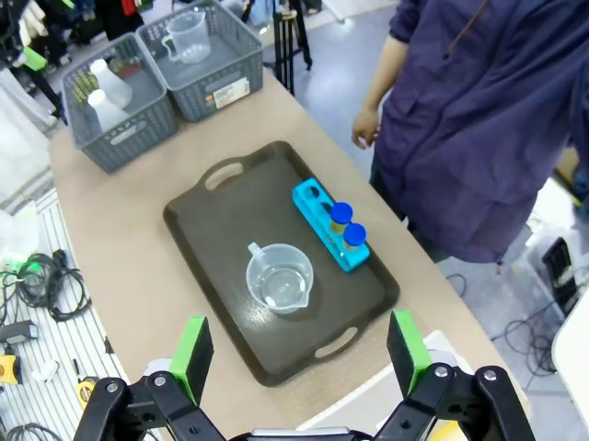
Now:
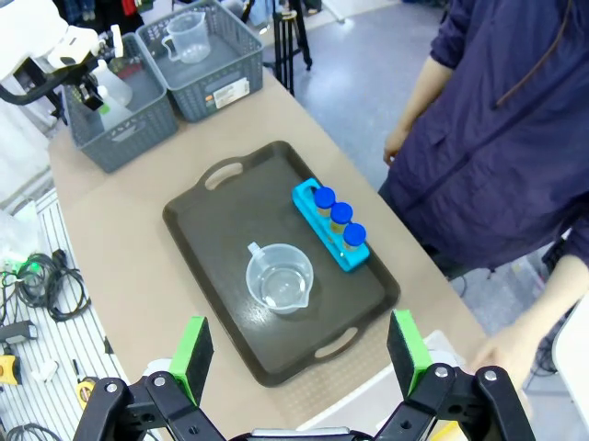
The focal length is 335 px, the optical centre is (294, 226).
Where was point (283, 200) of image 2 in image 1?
[284, 200]
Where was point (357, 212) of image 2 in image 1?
[357, 212]
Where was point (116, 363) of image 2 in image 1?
[116, 362]
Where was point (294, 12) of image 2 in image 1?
[294, 12]
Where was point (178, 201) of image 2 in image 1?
[178, 202]
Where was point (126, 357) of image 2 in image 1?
[127, 357]
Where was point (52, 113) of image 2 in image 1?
[53, 113]
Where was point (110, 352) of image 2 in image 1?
[111, 351]
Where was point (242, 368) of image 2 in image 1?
[242, 368]
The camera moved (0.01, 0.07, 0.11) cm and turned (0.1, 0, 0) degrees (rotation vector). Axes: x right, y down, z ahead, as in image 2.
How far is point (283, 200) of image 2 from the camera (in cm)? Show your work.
In image 1: (284, 200)
Lens distortion: small
With the camera's turn undone = (284, 200) rotated by (-0.1, 0, 0) degrees = (284, 201)
Parallax in x = 284 - 283 = 1 px, too small to triangulate
Depth ≈ 63.6 cm
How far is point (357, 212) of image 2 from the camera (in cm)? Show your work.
In image 1: (357, 212)
Lens distortion: small
With the camera's turn undone = (357, 212) rotated by (-0.1, 0, 0) degrees = (357, 213)
Parallax in y = 213 - 212 = 1 px, too small to triangulate
Depth ≈ 62.7 cm
